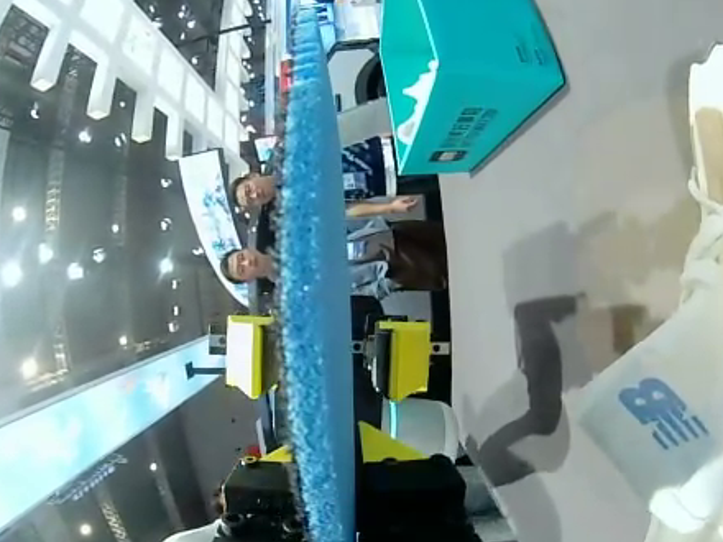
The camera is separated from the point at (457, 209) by 75.7 centimetres.
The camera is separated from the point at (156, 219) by 563.1 centimetres.
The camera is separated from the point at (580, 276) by 30.8 centimetres.
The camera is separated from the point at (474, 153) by 51.9 centimetres.
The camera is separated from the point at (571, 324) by 32.9 centimetres.
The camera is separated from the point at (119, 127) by 465.6 centimetres.
